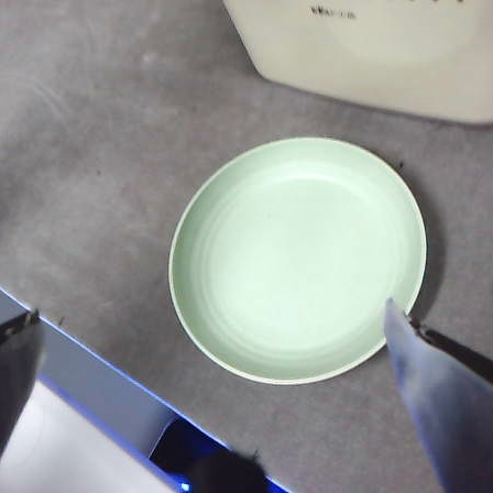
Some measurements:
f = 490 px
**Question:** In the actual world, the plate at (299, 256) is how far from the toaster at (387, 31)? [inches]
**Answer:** 6.8 in

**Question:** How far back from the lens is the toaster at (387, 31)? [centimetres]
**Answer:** 31.9 cm

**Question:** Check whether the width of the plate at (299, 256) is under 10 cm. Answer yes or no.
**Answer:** no

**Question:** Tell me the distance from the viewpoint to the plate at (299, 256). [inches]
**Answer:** 15.5 in

